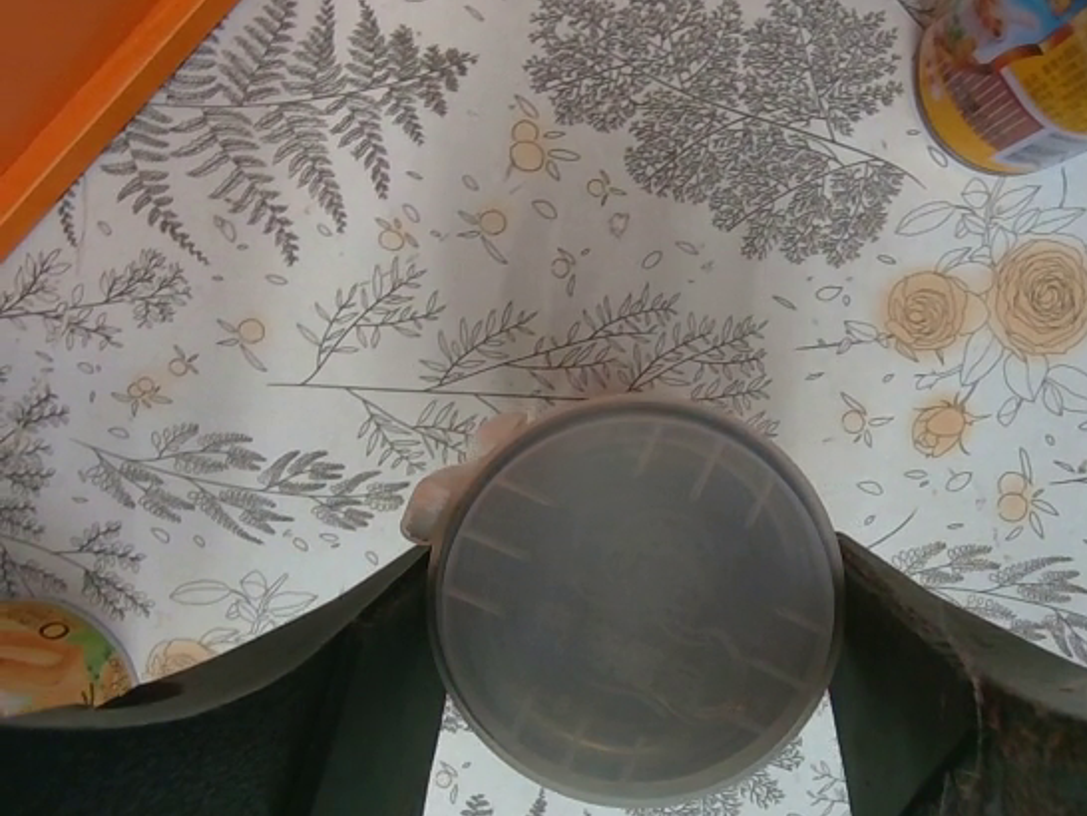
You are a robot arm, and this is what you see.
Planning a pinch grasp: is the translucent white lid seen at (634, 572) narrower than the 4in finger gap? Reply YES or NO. YES
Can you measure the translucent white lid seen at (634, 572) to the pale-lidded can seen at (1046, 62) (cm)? roughly 17.1cm
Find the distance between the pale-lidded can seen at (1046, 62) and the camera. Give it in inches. It's 7.6in away.
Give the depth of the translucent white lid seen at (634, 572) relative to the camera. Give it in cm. Roughly 11.9cm from the viewpoint.
